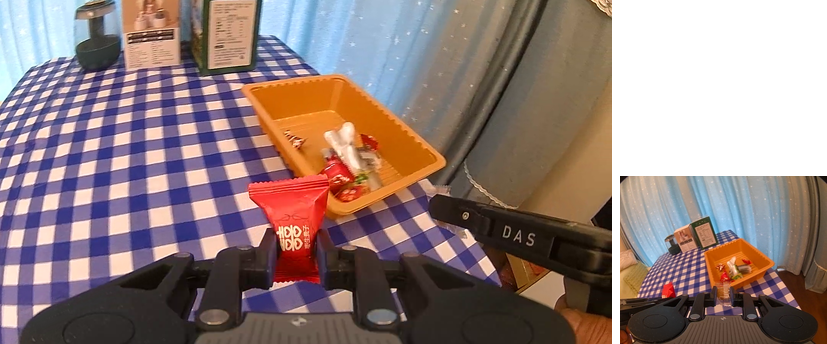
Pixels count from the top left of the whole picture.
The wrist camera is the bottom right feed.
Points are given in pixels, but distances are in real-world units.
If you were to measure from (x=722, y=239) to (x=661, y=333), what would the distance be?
0.695 meters

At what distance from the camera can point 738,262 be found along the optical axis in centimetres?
44.3

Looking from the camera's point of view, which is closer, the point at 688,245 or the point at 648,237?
the point at 688,245

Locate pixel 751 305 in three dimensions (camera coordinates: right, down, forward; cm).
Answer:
(2.2, 3.2, 7.0)

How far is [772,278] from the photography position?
31.5 centimetres

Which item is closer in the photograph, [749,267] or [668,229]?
[749,267]

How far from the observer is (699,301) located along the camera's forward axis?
0.078 m

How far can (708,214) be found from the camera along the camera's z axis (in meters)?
0.831

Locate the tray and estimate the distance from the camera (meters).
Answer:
[765, 258], 0.316 meters

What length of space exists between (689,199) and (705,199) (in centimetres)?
16.5

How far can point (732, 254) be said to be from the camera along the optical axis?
0.498 metres

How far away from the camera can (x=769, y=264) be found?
11.13 inches

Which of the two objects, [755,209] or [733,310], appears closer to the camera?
[733,310]

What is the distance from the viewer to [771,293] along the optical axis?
270 mm

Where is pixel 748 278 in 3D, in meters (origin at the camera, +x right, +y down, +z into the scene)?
(0.072, 0.036, 0.272)

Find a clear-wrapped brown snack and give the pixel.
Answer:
[723, 291]

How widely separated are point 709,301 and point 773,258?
1099 mm

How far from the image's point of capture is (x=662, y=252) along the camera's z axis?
1.109 meters

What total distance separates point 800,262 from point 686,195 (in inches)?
55.44
